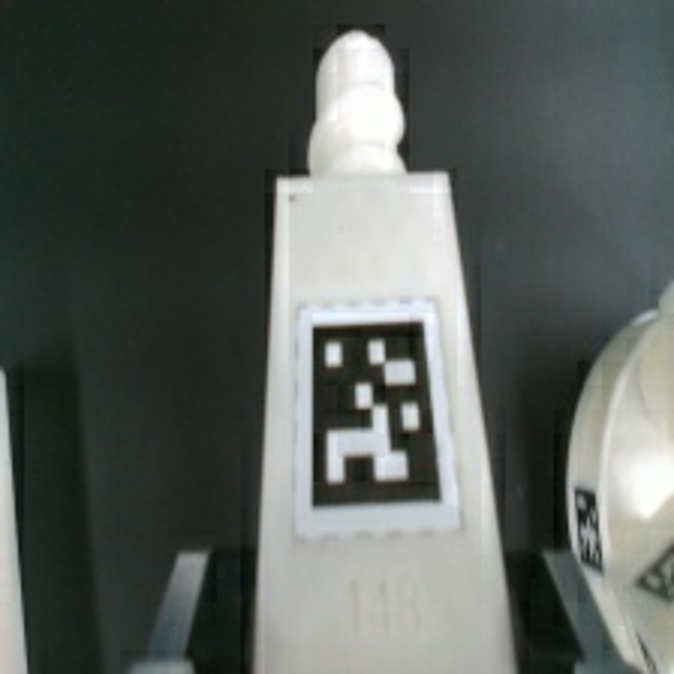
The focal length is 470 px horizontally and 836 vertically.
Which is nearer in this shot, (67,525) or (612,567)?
(612,567)

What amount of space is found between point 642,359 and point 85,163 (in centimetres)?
26.3

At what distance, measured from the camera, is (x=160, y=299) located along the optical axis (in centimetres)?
23.1

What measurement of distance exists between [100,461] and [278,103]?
0.129 meters

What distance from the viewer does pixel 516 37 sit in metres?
0.240

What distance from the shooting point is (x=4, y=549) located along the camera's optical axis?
0.212m

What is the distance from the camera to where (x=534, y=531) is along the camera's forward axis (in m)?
0.223

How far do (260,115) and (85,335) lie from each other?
0.339 feet

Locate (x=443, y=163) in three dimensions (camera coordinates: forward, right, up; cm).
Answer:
(23.6, 5.1, 4.7)

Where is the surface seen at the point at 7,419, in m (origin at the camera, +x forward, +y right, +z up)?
(0.226, -0.159, -0.024)

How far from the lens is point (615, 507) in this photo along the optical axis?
201 millimetres

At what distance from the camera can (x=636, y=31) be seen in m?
0.240

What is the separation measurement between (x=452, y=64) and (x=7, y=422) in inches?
9.33

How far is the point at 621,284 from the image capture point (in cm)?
23.1

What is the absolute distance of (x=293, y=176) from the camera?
23.5 centimetres

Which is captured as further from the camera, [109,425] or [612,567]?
[109,425]

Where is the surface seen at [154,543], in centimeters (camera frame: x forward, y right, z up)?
(22.3, -8.7, -5.6)

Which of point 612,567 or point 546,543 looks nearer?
point 612,567

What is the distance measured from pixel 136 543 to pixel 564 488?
201mm

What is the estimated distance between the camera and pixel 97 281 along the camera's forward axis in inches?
9.11

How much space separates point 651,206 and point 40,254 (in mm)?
298
